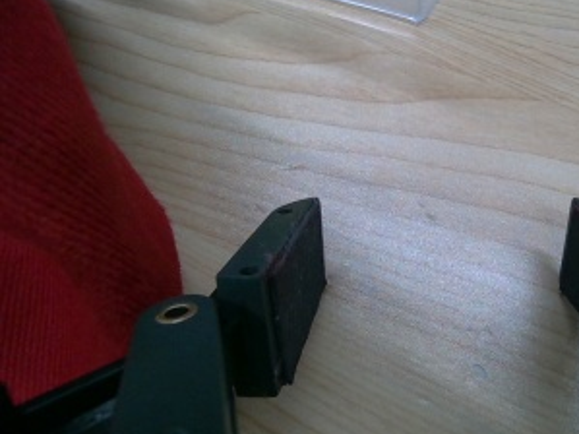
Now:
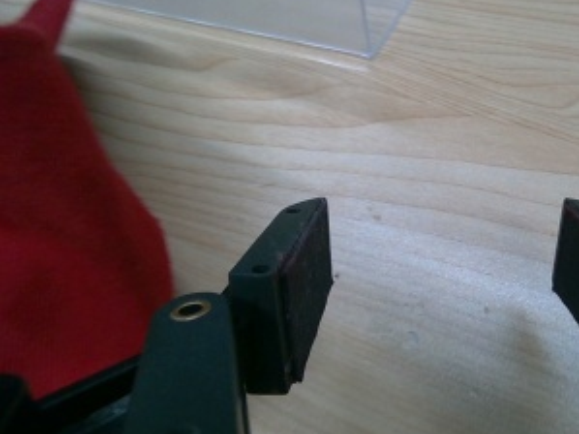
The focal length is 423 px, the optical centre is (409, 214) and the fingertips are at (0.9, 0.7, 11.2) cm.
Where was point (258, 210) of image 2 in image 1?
[283, 197]
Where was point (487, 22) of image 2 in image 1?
out of view
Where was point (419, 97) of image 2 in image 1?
[477, 74]
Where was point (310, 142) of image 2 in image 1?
[347, 118]
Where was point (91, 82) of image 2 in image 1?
[82, 28]
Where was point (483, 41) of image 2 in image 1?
[549, 13]
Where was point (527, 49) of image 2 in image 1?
out of view
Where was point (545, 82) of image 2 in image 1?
out of view
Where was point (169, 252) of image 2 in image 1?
[176, 245]
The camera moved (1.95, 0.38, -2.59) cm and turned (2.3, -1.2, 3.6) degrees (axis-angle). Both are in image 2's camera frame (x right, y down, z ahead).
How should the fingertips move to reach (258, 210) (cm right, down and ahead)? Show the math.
Match in image 1: (283, 197)
Lens distortion: small
Without the rotation = (283, 197) rotated by (-2.3, 1.2, -3.6) degrees = (292, 222)
Parallax in x = 292 - 258 = 34 px
Pixels from centre = 292 - 409 = -117 px
Depth = (focal length * move right - pixels from centre * move ahead) / parallax = (423 * 1.95 - (-117) * (-2.59)) / 34 = (824.85 - 303.03) / 34 = 521.82 / 34 = 15.3 cm
Right of the camera = (x - centre x) * depth / focal length = (258 - 409) * 15.3 / 423 = -5.5 cm
Down from the camera = (y - centre y) * depth / focal length = (210 - 214) * 15.3 / 423 = -0.1 cm
From the fingertips = (right, down, depth) - fingertips = (-5.5, -0.1, 15.3) - (0.9, 0.7, 11.2) = (-6.4, -0.8, 4.1) cm
Would closing now pinch that exact spot? no
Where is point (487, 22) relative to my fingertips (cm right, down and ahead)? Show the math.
Match in image 1: out of view, so can't triangulate
Depth by eye: about 19.4 cm
Right of the camera = (x - centre x) * depth / focal length = (487 - 409) * 19.4 / 423 = 3.6 cm
Down from the camera = (y - centre y) * depth / focal length = (22 - 214) * 19.4 / 423 = -8.8 cm
From the fingertips = (right, down, depth) - fingertips = (3.6, -8.8, 19.4) - (0.9, 0.7, 11.2) = (2.7, -9.5, 8.2) cm
Would closing now pinch that exact spot? no
